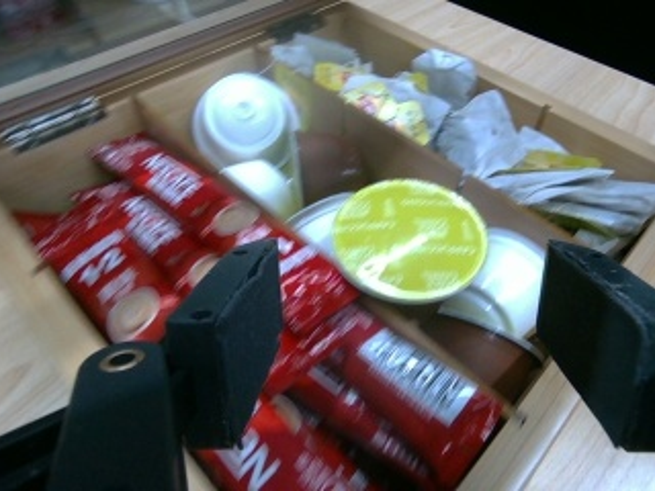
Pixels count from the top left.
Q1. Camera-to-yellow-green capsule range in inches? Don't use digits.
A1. six inches

